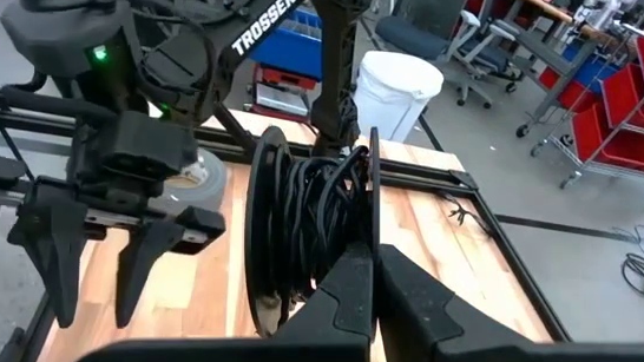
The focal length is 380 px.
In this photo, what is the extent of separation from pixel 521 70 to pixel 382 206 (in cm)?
367.4

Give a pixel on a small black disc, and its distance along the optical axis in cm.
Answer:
[311, 219], 12.1 cm

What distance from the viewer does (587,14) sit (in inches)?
117.38

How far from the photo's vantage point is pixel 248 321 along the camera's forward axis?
19.29 inches

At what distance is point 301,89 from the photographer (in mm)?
2416

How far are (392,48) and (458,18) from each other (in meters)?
0.555

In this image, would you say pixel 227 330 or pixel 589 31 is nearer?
pixel 227 330

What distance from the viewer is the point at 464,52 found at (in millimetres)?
3453

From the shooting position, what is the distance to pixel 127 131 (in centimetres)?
25.7

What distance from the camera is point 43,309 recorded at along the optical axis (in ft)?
1.413

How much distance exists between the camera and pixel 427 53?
8.944ft

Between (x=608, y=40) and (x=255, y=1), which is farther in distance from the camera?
(x=608, y=40)

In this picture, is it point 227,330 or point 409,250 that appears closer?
point 227,330

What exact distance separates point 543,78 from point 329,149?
11.664 feet

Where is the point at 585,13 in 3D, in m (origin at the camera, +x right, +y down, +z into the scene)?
(2.114, -1.342, 2.984)

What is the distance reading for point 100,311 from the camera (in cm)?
44.7

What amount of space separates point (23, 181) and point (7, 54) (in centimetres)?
238.4

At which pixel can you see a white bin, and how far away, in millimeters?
(398, 91), 1827 millimeters

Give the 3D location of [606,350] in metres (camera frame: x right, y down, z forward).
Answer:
(0.027, 0.016, 0.034)
